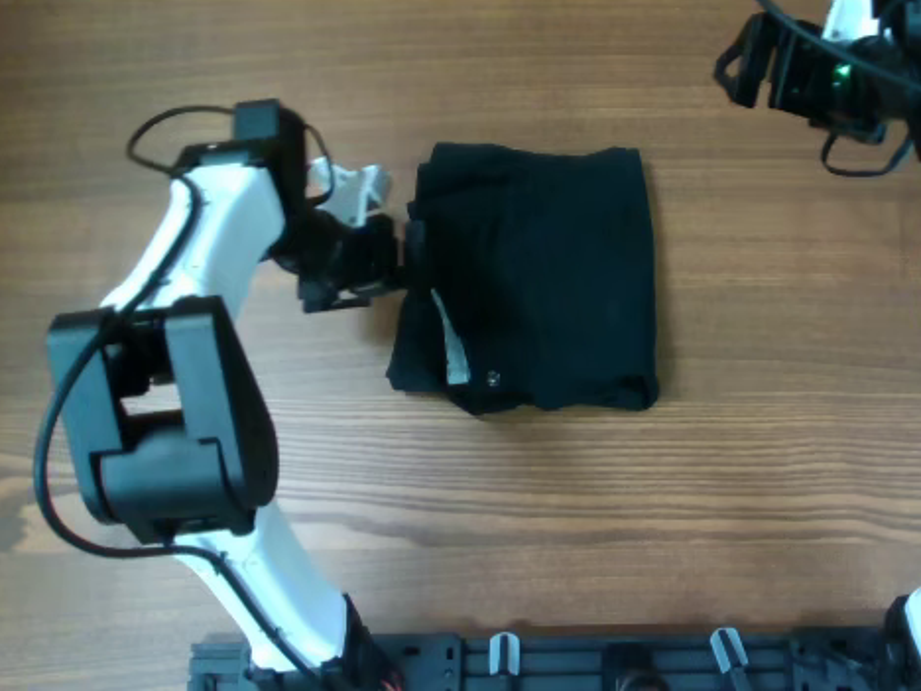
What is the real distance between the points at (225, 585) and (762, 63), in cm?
52.1
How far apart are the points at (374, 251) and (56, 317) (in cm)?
34.0
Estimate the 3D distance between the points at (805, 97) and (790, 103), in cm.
1.5
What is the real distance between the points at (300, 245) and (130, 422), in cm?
27.0
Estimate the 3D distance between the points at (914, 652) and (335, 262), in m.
0.567
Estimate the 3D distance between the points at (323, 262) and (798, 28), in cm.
43.0
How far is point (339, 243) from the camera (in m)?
0.778
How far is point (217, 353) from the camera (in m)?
0.477
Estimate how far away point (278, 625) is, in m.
0.616
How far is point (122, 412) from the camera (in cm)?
52.8
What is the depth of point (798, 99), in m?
0.669
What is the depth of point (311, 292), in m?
0.826
